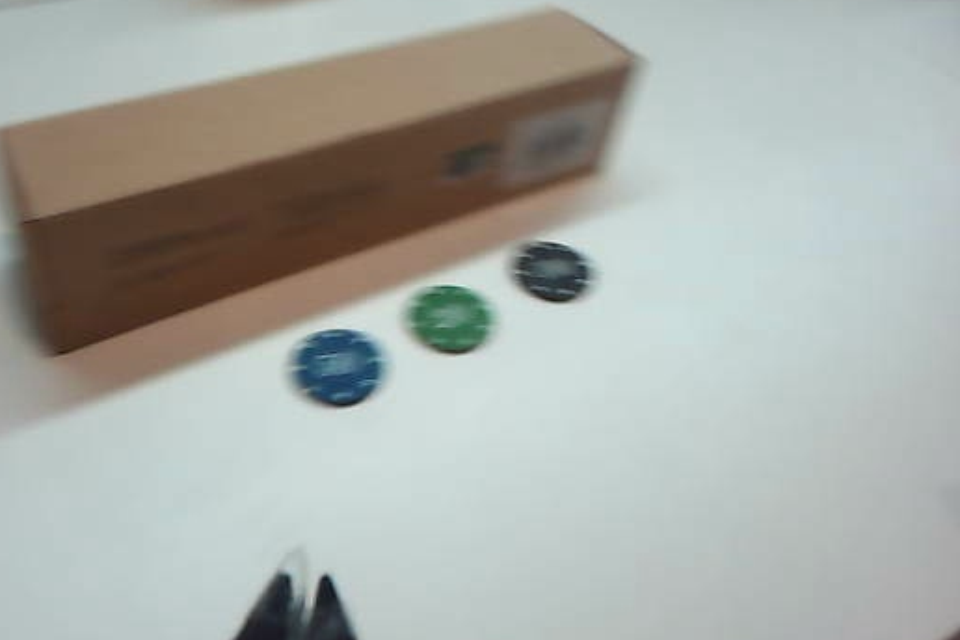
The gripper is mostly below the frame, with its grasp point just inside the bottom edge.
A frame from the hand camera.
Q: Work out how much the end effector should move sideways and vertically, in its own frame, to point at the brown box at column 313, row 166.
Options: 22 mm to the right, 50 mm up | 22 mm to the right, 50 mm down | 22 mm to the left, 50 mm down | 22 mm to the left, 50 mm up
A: 22 mm to the left, 50 mm down
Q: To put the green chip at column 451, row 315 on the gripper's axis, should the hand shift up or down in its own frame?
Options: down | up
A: down
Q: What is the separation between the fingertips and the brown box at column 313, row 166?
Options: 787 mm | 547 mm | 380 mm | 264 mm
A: 264 mm
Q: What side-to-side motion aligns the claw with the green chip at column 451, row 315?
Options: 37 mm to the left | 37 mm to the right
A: 37 mm to the right
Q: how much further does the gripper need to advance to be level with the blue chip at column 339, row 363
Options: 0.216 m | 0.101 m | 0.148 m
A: 0.216 m
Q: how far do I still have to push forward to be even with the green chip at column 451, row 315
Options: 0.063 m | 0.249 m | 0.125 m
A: 0.249 m
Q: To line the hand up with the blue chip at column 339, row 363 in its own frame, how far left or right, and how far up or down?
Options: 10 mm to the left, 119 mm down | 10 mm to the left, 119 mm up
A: 10 mm to the left, 119 mm down
